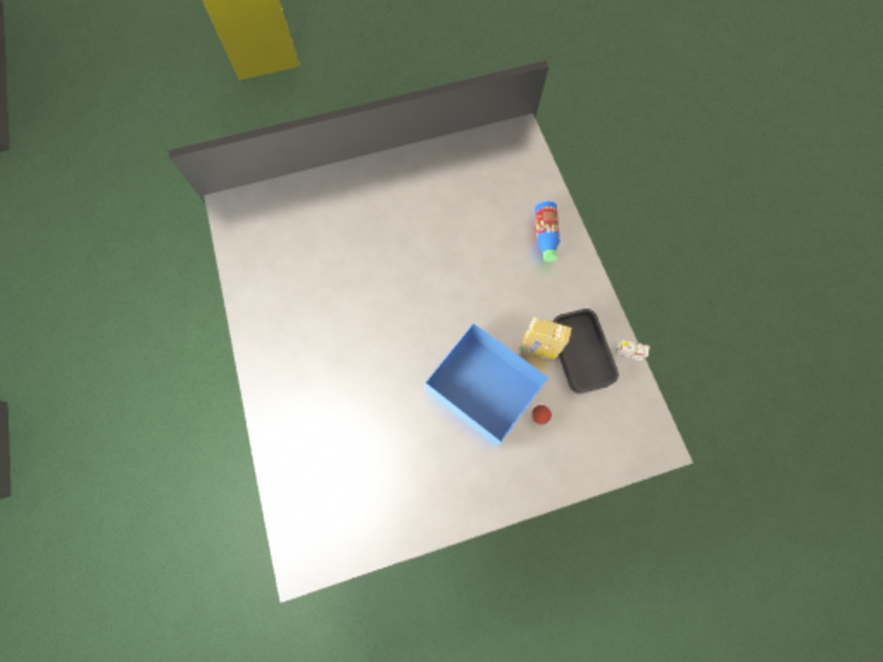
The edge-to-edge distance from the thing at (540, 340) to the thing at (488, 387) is 33 mm.
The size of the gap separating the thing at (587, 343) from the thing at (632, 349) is 21 mm.
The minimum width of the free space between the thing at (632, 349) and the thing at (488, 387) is 179 mm.
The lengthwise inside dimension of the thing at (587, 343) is 158 mm.
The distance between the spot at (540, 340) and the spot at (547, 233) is 277 mm.
